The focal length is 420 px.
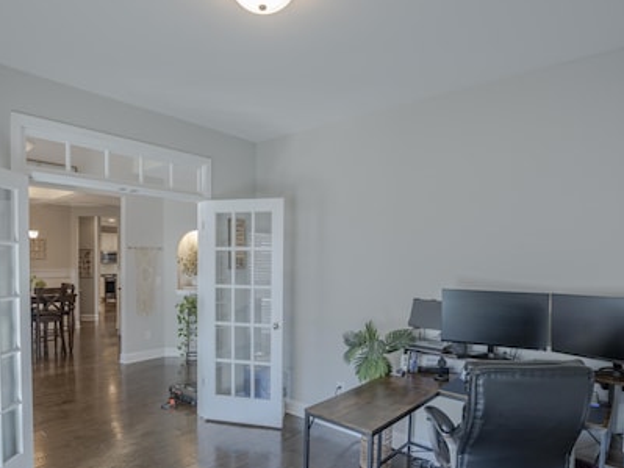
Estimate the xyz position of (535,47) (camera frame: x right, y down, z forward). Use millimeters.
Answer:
(1318, -1096, 2763)

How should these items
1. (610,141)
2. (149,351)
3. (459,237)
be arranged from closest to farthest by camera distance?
(610,141)
(459,237)
(149,351)

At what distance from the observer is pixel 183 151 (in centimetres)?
385

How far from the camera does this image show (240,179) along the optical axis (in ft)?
14.6

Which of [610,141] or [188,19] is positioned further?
[610,141]

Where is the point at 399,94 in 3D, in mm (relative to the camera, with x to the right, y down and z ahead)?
(658, -1066, 3453)

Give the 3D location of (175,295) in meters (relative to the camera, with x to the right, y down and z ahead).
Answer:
(-2.24, 1.00, 6.54)

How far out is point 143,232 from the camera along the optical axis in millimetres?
6402

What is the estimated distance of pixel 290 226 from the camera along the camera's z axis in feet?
14.1

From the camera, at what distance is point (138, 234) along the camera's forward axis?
6339 millimetres

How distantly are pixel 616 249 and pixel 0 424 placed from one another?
156 inches

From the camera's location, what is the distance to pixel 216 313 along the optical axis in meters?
3.94

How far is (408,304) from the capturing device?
137 inches

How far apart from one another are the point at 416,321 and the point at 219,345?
6.20 ft

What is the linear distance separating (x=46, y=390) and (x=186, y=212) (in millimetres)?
3261

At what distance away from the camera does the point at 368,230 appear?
376cm

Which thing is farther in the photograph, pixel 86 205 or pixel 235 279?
pixel 86 205

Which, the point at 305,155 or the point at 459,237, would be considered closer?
the point at 459,237

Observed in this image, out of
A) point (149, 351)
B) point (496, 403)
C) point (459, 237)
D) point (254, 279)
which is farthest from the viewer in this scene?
point (149, 351)

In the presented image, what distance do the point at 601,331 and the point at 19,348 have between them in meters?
3.59

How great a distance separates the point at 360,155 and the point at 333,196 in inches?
17.3

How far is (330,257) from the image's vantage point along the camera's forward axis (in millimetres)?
3993

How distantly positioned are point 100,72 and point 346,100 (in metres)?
1.84
